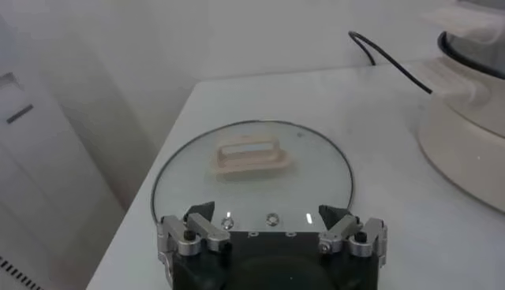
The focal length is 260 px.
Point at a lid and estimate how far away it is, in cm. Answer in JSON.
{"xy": [265, 167], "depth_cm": 34.3}
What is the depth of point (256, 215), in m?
0.32
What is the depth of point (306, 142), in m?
0.43
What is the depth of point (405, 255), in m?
0.27
